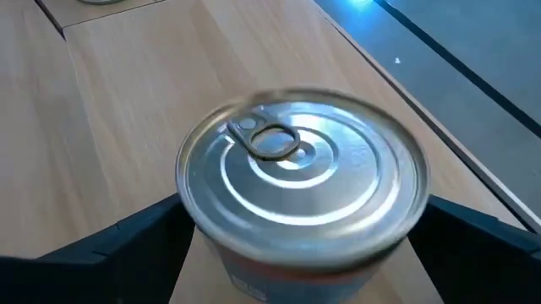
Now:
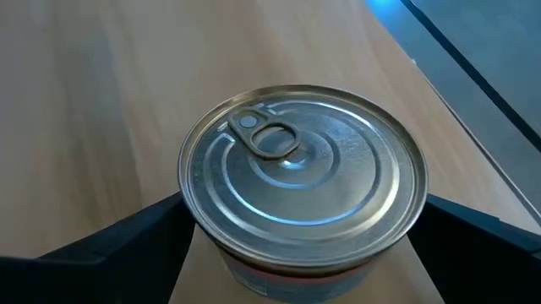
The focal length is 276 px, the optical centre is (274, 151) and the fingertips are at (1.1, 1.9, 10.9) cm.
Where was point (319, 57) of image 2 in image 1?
[282, 73]
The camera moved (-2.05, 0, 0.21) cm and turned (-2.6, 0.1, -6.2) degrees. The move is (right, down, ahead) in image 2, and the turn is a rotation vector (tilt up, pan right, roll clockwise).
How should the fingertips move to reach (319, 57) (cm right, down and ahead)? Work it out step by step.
Same point in image 1: (282, 73)
Lens distortion: small
With the camera's turn undone = (282, 73) rotated by (2.6, -0.1, 6.2) degrees = (291, 61)
Shift in x = 291 - 319 = -28 px
Pixels from centre = 291 - 274 = 17 px
Depth = (focal length · move right - pixels from centre · move ahead) / shift = (276 · (-2.05) - 17 · 0.21) / (-28) = (-565.8 - 3.57) / (-28) = -569.37 / (-28) = 20.3 cm
Right of the camera = (x - centre x) · depth / focal length = (319 - 274) · 20.3 / 276 = 3.3 cm
Down from the camera = (y - centre y) · depth / focal length = (57 - 151) · 20.3 / 276 = -6.9 cm
From the fingertips = (right, down, depth) - fingertips = (3.3, -6.9, 20.3) - (1.1, 1.9, 10.9) = (2.2, -8.8, 9.4) cm
If I closed now, would that point be between the fingertips? no
